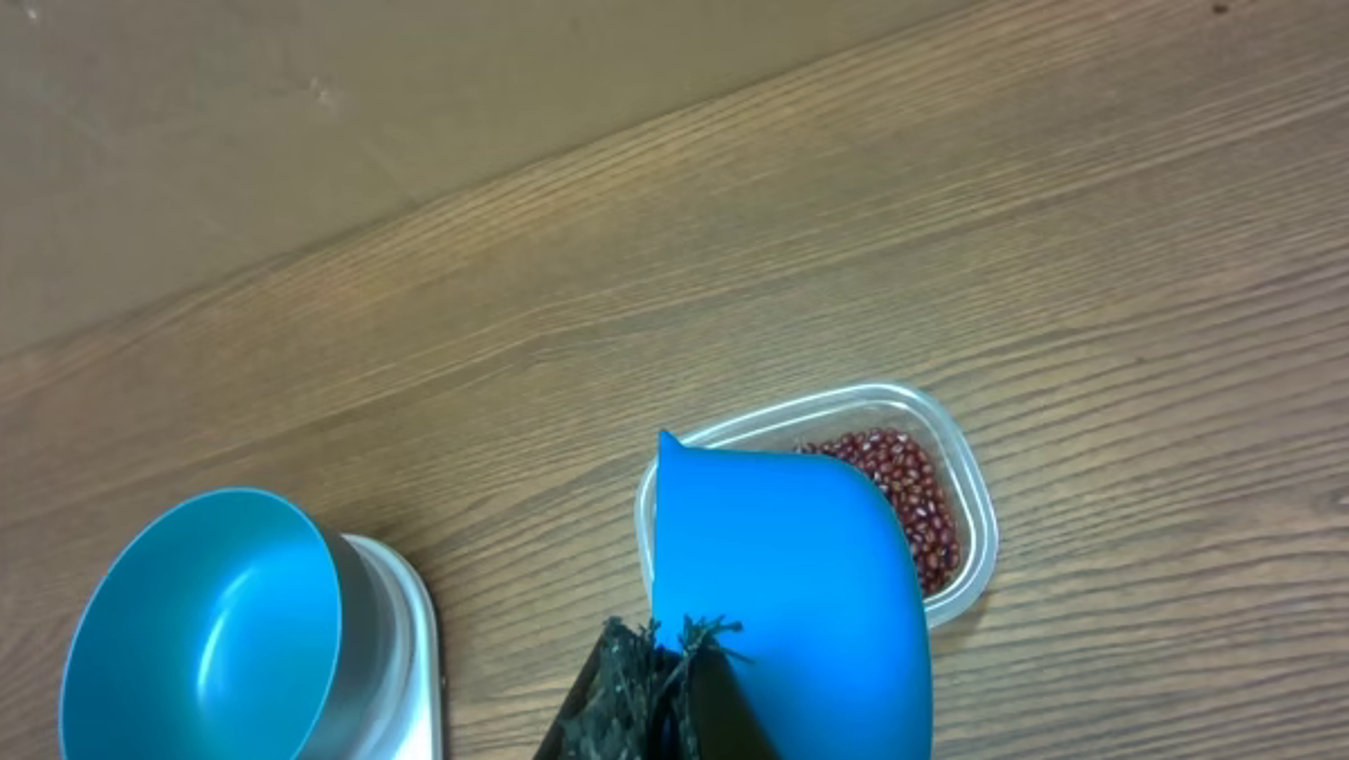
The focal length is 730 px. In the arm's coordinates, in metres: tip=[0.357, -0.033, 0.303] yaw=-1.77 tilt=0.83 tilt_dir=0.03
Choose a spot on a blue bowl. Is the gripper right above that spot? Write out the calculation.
Blue bowl: pixel (225, 653)
Where the gripper would land: (825, 684)
Error right in the image: about -0.346 m
Error up in the image: about 0.015 m
Image right, in the arm's axes = (cos(yaw), sin(yaw)) = (cos(-1.77), sin(-1.77)) = (-0.198, -0.980)
Image up, in the arm's axes = (-sin(yaw), cos(yaw)) = (0.980, -0.198)
Move = error right * image right + error up * image up = -0.346 * (-0.198, -0.980) + 0.015 * (0.980, -0.198) = (0.083, 0.336) m
Goal = tip + move = (0.357, -0.033) + (0.083, 0.336) = (0.440, 0.303) m
Distance to move = sqrt(0.083^2 + 0.336^2) = 0.346 m
Lined up (within 0.02 m)? 0.346 >= 0.02, so no
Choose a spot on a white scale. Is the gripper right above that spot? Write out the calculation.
White scale: pixel (401, 716)
Where the gripper would land: (825, 684)
Error right in the image: about -0.231 m
Error up in the image: about -0.018 m
Image right, in the arm's axes = (cos(yaw), sin(yaw)) = (cos(-1.77), sin(-1.77)) = (-0.198, -0.980)
Image up, in the arm's axes = (-sin(yaw), cos(yaw)) = (0.980, -0.198)
Move = error right * image right + error up * image up = -0.231 * (-0.198, -0.980) + (-0.018) * (0.980, -0.198) = (0.028, 0.230) m
Goal = tip + move = (0.357, -0.033) + (0.028, 0.230) = (0.385, 0.197) m
Distance to move = sqrt(0.028^2 + 0.230^2) = 0.232 m
Lined up (within 0.02 m)? 0.232 >= 0.02, so no
